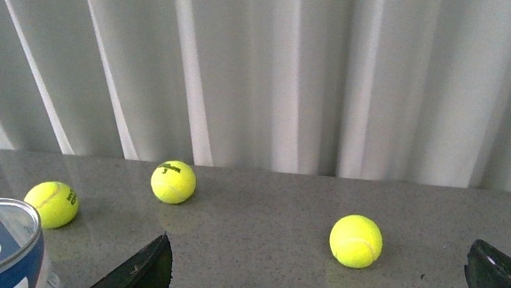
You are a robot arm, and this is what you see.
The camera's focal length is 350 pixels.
Question: Project the fingertip-to-tennis ball seen at (356, 238) vector onto the approach axis: how long is it?
A. 26.5 cm
B. 13.2 cm
Answer: A

Question: Is the tennis ball seen at (356, 238) rightward of where the gripper currently is?
A. Yes
B. No
Answer: A

